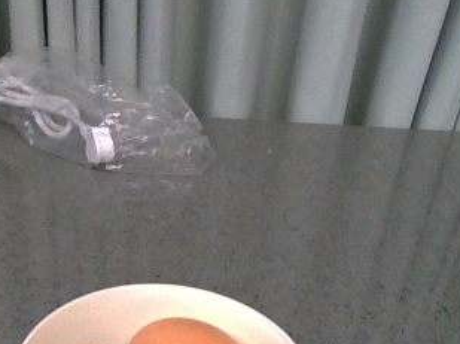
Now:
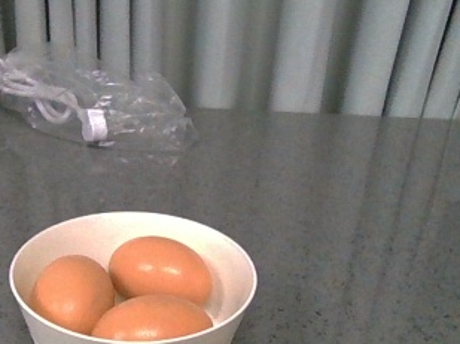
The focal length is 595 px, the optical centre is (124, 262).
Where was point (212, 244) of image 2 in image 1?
[252, 329]
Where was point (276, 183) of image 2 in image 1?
[305, 218]
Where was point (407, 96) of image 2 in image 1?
[441, 105]
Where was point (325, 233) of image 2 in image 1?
[368, 286]
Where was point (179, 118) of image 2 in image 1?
[194, 137]
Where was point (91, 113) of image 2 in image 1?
[96, 133]
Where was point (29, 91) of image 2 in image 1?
[25, 101]
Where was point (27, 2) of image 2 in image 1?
[23, 0]
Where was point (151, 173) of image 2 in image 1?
[164, 204]
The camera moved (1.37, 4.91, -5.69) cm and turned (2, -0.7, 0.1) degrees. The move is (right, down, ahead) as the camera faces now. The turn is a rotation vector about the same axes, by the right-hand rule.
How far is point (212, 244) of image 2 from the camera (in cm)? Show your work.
In image 1: (252, 329)
Lens distortion: small
Corrected for the turn = (252, 329) rotated by (-2, 0.7, -0.1) degrees = (260, 350)
Disparity in y = 350 - 244 = 106 px
Pixels from centre = 350 - 262 = 88 px
Depth = (focal length * move down - pixels from centre * move ahead) / disparity = (595 * 4.91 - 88 * (-5.69)) / 106 = (2921.45 - (-500.72)) / 106 = 3422.17 / 106 = 32.3 cm
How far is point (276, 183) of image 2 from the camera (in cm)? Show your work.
In image 1: (305, 218)
Lens distortion: small
Corrected for the turn = (305, 218) rotated by (-2, 0.7, -0.1) degrees = (313, 238)
Disparity in y = 238 - 183 = 55 px
Pixels from centre = 238 - 262 = -24 px
Depth = (focal length * move down - pixels from centre * move ahead) / disparity = (595 * 4.91 - (-24) * (-5.69)) / 55 = (2921.45 - 136.56) / 55 = 2784.89 / 55 = 50.6 cm
